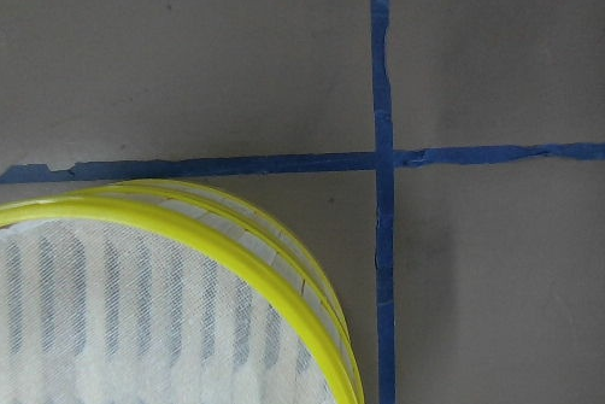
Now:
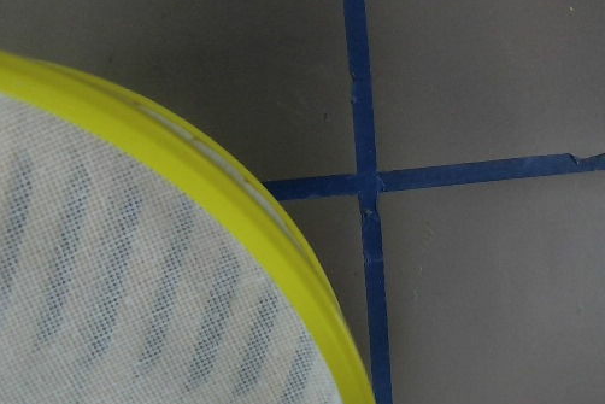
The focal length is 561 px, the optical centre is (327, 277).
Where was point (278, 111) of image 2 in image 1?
out of view
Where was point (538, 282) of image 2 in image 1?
out of view
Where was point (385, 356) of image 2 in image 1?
out of view
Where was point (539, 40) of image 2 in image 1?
out of view
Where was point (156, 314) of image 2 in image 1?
out of view
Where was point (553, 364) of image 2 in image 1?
out of view
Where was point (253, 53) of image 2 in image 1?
out of view
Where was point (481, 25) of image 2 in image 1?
out of view
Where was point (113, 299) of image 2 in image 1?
out of view
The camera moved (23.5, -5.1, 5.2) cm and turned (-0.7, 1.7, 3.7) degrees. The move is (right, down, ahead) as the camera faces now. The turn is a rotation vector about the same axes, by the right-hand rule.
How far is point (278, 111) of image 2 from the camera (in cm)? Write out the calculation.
Same point in image 1: out of view, so can't triangulate
Estimated depth ≈ 26.3 cm
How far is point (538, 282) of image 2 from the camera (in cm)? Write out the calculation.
Same point in image 1: out of view, so can't triangulate
Estimated depth ≈ 29.1 cm
